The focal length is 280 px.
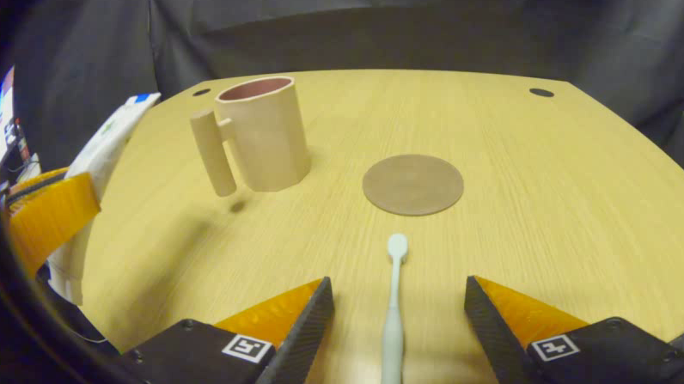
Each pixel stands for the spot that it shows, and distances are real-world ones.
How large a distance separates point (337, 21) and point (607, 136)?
2.061ft

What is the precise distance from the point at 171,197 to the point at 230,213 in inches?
4.13

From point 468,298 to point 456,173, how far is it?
14.8 cm

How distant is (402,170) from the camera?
25.8 cm

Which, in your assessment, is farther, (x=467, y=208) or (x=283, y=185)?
(x=283, y=185)

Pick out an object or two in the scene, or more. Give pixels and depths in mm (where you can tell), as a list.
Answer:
- tabletop (581, 203): 175 mm
- coaster (412, 183): 239 mm
- toothbrush (392, 350): 119 mm
- toothpaste (98, 165)
- cup (264, 134): 210 mm

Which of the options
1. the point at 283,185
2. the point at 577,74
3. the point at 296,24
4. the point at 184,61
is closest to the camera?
the point at 283,185

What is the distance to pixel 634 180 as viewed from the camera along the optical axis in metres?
0.172

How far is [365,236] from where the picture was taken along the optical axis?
0.198 meters

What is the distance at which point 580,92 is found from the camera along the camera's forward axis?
39.3 centimetres

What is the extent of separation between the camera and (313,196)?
245 mm

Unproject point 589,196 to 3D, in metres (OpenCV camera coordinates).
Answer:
(0.229, 0.014, 0.178)

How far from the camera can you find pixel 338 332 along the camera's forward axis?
0.457 ft

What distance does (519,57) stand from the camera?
0.450 m

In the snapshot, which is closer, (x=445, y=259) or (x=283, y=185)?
(x=445, y=259)

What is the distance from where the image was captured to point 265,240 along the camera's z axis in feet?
0.674

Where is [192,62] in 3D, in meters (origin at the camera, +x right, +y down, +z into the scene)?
(-0.566, -0.478, 0.758)

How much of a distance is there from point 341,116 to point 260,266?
0.923ft
